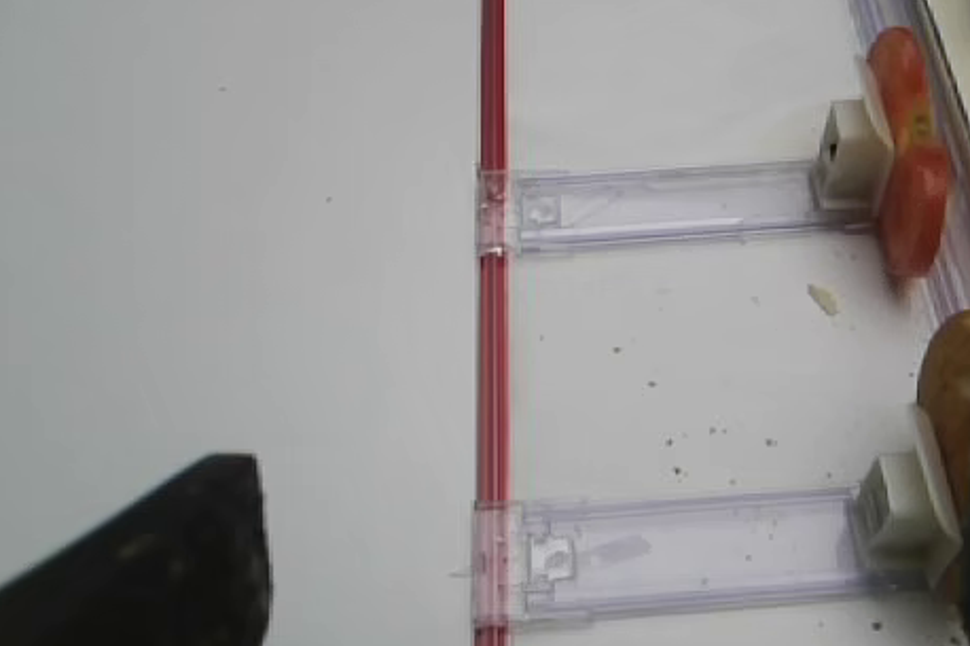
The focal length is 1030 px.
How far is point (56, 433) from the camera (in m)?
0.363
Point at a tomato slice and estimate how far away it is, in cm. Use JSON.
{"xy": [911, 219], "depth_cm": 34.9}
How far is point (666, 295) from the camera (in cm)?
38.7
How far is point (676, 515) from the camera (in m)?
0.339
